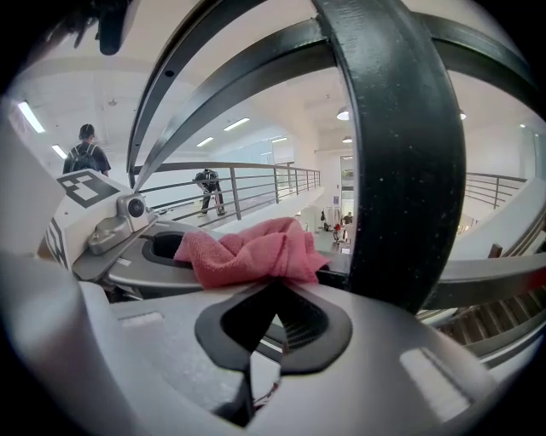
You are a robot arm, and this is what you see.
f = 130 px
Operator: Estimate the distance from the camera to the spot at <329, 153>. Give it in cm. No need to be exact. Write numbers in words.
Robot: Six hundred twenty-six centimetres
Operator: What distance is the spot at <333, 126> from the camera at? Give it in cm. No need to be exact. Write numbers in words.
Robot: Five hundred sixteen centimetres
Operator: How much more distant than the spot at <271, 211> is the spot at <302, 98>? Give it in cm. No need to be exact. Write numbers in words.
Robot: Ninety-one centimetres
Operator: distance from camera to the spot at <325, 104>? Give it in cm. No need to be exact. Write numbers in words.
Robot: Three hundred forty-nine centimetres
